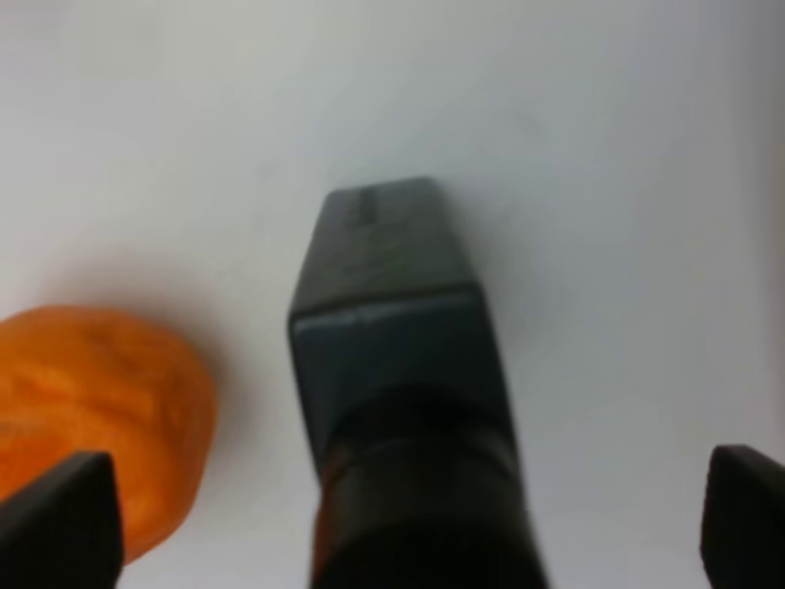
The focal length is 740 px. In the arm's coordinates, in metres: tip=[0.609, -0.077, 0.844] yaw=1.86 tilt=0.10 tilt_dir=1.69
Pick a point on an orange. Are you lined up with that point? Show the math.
Orange: at (96, 379)
Going straight down, the gripper lands at: (371, 260)
Error right in the image ≈ -0.070 m
Error up in the image ≈ -0.014 m
Image right, in the arm's axes = (cos(yaw), sin(yaw)) = (cos(1.86), sin(1.86)) = (-0.285, 0.958)
Image up, in the arm's axes = (-sin(yaw), cos(yaw)) = (-0.958, -0.285)
Move = error right × image right + error up × image up = -0.070 × (-0.285, 0.958) + (-0.014) × (-0.958, -0.285) = (0.033, -0.063) m
Goal = tip + move = (0.609, -0.077) + (0.033, -0.063) = (0.642, -0.140) m
Distance to move = √(0.033² + (-0.063)²) = 0.071 m
Lined up (within 0.02 m)? 0.071 ≥ 0.02, so no
